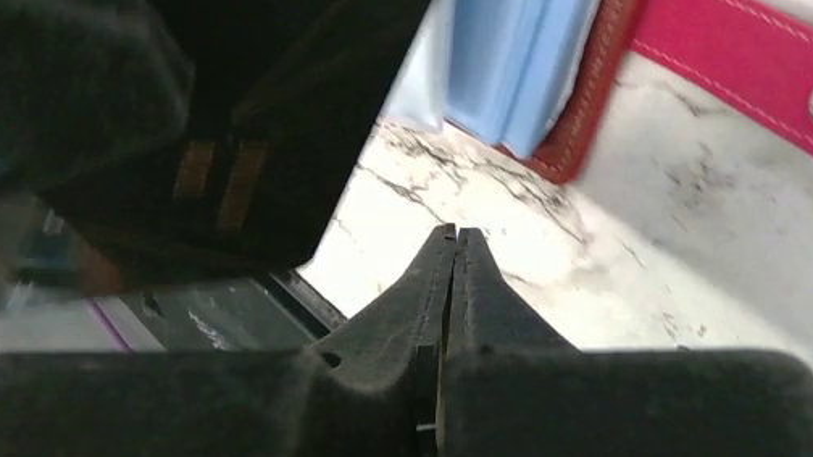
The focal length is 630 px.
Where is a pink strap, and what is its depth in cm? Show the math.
Pixel: (733, 46)
Edge pixels: (747, 115), (791, 18)
Span in pixels = √((791 − 747)² + (115 − 18)²) = 107 px
Physical span ≈ 2.1 cm
Depth = focal length × physical span / span in pixels = 630 × 2.1 / 107 = 12.4 cm
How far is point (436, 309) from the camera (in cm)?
9.5
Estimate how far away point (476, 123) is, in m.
0.168
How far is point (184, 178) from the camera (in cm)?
7.0
